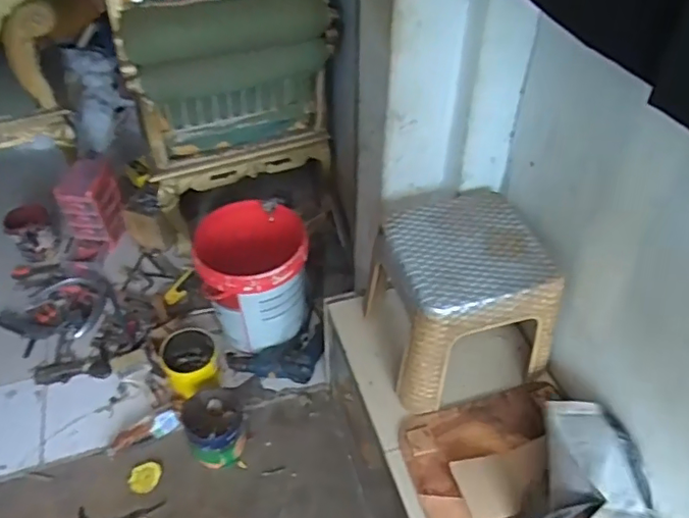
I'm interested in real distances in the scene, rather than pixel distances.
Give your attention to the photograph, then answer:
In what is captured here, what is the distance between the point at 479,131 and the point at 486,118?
28mm

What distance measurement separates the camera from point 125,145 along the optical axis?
7.817 feet

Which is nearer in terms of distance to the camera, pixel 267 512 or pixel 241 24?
pixel 267 512

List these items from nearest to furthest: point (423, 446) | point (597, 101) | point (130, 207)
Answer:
1. point (597, 101)
2. point (423, 446)
3. point (130, 207)

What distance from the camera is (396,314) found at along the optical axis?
4.209ft

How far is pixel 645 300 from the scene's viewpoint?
0.908m

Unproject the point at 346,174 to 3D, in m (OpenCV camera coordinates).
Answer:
(0.005, -0.284, 1.942)

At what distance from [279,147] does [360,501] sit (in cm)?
108.0

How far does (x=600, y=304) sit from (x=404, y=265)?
1.159ft

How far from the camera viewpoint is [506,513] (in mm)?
1008

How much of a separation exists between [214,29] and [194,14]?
65 millimetres

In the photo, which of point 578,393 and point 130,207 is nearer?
point 578,393

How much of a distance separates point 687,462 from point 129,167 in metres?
1.947

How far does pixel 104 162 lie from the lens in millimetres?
1934

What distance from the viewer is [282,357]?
5.347 feet

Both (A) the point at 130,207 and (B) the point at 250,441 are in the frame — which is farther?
(A) the point at 130,207

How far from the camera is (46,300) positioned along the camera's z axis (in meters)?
1.835

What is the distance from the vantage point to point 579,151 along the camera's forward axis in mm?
975

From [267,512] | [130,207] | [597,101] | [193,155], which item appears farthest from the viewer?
[130,207]

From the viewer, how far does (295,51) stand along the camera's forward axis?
1678 mm

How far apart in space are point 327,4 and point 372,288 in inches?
32.58

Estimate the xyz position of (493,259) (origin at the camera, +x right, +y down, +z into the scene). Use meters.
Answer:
(0.275, 0.001, 1.059)

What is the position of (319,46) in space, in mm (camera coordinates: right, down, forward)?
(-73, -623, 1684)
